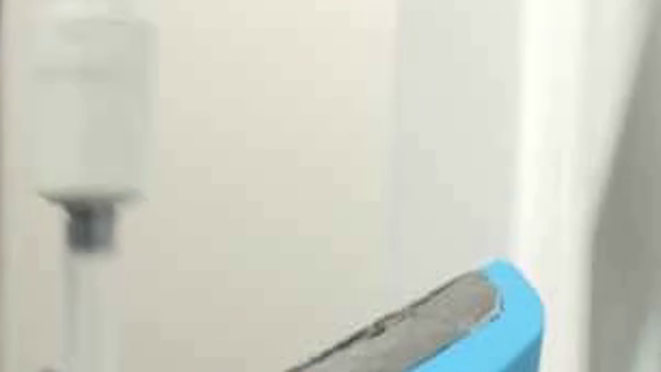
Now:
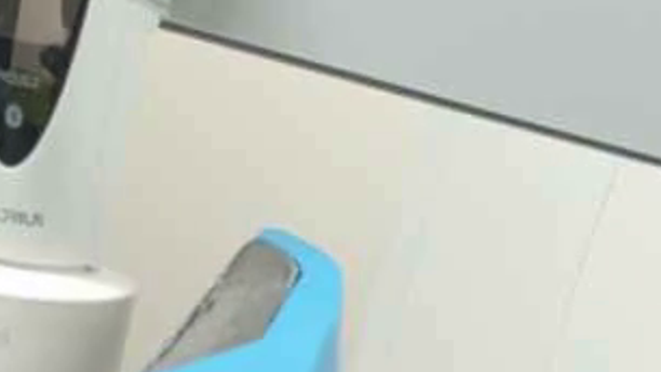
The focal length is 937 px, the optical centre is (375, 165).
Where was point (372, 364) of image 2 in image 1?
[402, 258]
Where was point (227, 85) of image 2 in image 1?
[276, 159]
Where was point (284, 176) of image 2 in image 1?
[341, 226]
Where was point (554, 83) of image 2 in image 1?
out of view
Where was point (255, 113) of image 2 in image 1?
[305, 177]
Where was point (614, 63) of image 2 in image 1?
out of view
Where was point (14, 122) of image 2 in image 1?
out of view
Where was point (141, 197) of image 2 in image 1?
[223, 276]
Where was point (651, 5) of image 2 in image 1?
out of view
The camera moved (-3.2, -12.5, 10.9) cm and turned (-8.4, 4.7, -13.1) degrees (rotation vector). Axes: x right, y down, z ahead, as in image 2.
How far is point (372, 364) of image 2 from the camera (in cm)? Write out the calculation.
Match in image 1: (402, 258)
Lens distortion: small
Corrected for the turn = (402, 258) rotated by (8.4, -4.7, 13.1) degrees = (320, 116)
Disparity in y = 116 − 364 = -248 px
Pixels from centre = 116 − 165 = -49 px
Depth = (focal length × move down − pixels from centre × move ahead) / disparity = (937 × (-12.5) − (-49) × 10.9) / (-248) = (-11712.5 − (-534.1)) / (-248) = -11178.4 / (-248) = 45.1 cm
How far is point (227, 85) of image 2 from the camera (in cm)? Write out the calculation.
Match in image 1: (276, 159)
Lens distortion: small
Corrected for the turn = (276, 159) rotated by (8.4, -4.7, 13.1) degrees = (216, -11)
Disparity in y = -11 − 85 = -96 px
Pixels from centre = -11 − 165 = -176 px
Depth = (focal length × move down − pixels from centre × move ahead) / disparity = (937 × (-12.5) − (-176) × 10.9) / (-96) = (-11712.5 − (-1918.4)) / (-96) = -9794.1 / (-96) = 102.0 cm
